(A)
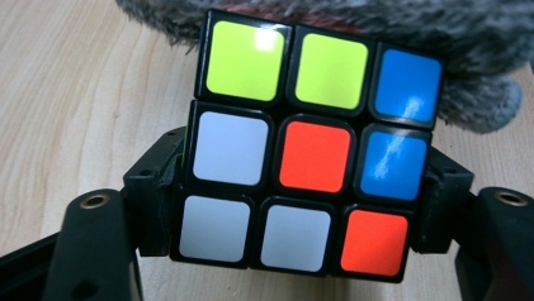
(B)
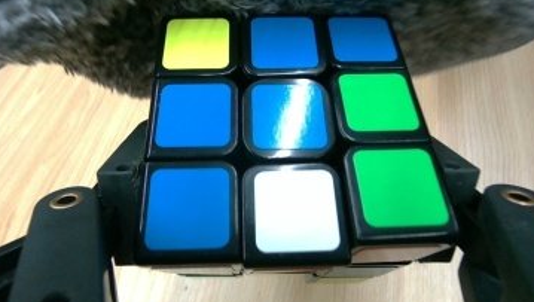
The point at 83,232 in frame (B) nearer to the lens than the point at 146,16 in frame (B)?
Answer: yes
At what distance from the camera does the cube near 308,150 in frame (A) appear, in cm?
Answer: 7.0 cm
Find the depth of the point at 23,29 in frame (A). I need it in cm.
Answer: 19.0 cm
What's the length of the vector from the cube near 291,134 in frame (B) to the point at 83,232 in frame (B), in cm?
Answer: 4.7 cm
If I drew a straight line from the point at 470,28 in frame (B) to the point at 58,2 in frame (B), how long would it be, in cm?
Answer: 11.1 cm
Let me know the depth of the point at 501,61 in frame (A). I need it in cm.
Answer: 7.3 cm
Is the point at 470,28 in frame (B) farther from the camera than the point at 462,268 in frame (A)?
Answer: yes
